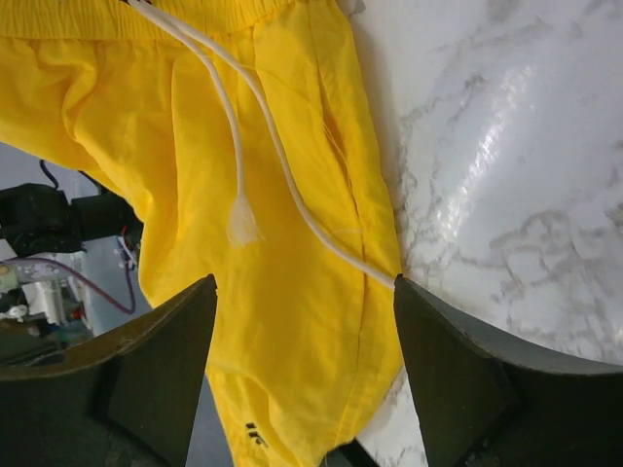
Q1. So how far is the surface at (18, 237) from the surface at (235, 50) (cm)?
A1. 38.9 centimeters

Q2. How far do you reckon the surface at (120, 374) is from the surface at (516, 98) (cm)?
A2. 17.0 centimeters

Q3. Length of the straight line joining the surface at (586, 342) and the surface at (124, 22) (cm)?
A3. 32.3 centimeters

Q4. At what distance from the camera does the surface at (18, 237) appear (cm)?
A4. 45.1 centimeters

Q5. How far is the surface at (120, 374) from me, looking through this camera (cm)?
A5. 7.4 centimeters

